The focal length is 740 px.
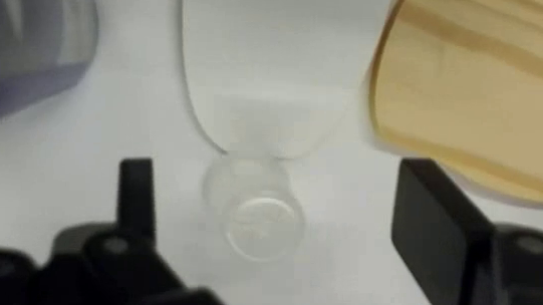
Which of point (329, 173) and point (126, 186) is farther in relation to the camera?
point (329, 173)

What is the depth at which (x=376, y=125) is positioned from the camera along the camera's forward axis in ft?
0.736

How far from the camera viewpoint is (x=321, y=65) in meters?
0.219

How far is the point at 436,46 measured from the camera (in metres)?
0.221

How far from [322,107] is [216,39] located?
37 mm

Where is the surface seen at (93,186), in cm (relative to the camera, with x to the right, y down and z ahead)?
(-5.3, 1.0, 21.7)

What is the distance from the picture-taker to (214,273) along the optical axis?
0.227 meters

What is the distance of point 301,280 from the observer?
0.231 m

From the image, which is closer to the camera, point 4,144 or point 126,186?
point 126,186

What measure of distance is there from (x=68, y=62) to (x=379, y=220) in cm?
11.2

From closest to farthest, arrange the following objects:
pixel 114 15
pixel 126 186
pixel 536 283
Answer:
1. pixel 536 283
2. pixel 126 186
3. pixel 114 15

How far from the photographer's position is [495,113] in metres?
0.226

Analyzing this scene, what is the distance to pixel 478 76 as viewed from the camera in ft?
0.733

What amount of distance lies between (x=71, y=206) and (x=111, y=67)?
0.044 meters

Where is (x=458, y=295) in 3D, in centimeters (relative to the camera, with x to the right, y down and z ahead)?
(3.3, 2.6, 14.4)

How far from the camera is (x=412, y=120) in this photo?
22.4cm

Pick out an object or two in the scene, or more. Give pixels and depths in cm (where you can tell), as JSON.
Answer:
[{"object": "small clear round cylinder", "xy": [262, 225]}, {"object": "wooden toy slice", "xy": [516, 74], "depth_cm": 22.5}]

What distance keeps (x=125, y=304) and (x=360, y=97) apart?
0.451ft
